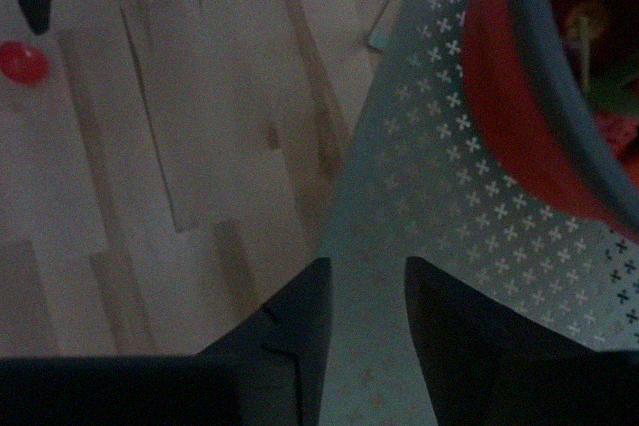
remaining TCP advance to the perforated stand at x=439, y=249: 5.9 centimetres
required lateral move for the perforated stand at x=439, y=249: right
